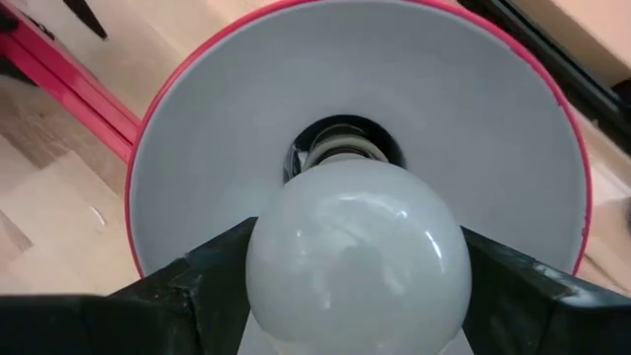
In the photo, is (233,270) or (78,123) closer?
(233,270)

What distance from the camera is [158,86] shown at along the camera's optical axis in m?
0.20

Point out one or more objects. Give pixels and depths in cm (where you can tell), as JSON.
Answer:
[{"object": "dark socket", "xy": [345, 148]}, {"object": "lamp shade", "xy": [218, 129]}, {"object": "lightbulb", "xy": [357, 258], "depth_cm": 7.4}]

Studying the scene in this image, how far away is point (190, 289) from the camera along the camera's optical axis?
0.06 m

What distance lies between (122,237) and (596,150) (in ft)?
1.21

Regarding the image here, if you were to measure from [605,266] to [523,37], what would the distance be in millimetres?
199

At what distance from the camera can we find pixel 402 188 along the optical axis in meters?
0.08

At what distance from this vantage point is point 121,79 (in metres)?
0.20

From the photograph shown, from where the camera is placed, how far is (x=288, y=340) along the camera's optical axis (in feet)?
0.25

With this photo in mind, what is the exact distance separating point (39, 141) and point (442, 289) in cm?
22.0

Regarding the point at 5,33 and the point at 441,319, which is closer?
the point at 441,319

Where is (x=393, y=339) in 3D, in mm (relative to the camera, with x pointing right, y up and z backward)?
(16, -36, -73)

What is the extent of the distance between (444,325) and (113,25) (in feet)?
0.84

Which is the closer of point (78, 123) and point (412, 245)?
point (412, 245)

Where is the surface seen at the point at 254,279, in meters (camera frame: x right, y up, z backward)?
(-0.017, -0.024, -0.079)

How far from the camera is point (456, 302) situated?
0.248 feet

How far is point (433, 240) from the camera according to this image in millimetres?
76

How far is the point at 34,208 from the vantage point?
169 millimetres
